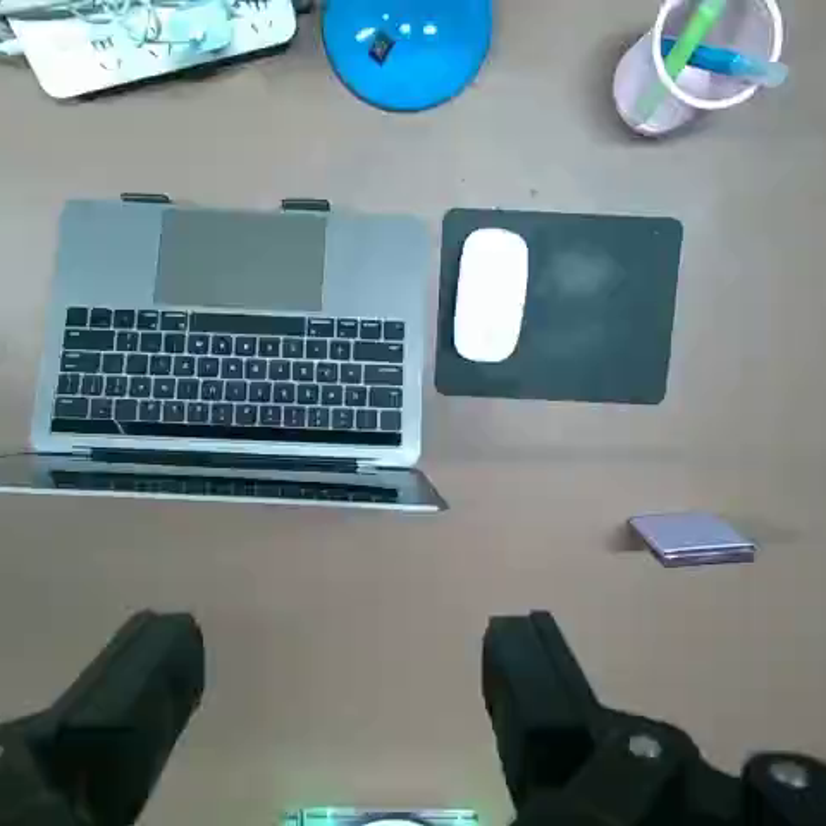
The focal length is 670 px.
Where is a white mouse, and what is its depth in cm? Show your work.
Location: (489, 293)
Opposite edges: (483, 362), (498, 229)
Size in pixels = √((498 − 483)² + (362 − 229)²) = 134 px
True size ≈ 11.3 cm
Distance = focal length × true size / size in pixels = 670 × 11.3 / 134 = 56.5 cm
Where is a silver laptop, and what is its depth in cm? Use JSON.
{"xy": [238, 345], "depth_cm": 53.0}
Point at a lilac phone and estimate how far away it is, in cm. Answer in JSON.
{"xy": [692, 542], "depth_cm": 54.9}
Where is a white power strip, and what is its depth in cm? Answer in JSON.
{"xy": [160, 45], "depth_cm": 51.7}
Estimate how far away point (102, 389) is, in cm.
52.2
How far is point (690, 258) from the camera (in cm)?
58.0
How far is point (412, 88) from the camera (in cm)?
55.0
